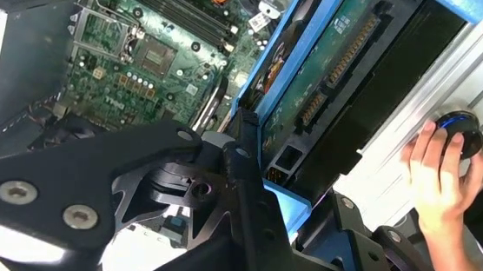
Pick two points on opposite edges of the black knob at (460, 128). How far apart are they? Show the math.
Physical span ≈ 6.2 cm
Edge pixels: (449, 112), (476, 152)
Apparent span = √((476 − 449)² + (152 − 112)²) = 48 px
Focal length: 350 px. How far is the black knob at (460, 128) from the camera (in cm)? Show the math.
Depth = focal length × physical span / apparent span = 350 × 6.2 / 48 = 45.2 cm
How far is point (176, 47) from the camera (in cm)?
41.5
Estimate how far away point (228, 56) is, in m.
0.409
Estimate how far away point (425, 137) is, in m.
0.454
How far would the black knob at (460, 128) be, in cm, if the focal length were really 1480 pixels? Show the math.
Depth = focal length × physical span / apparent span = 1480 × 6.2 / 48 = 191.2 cm
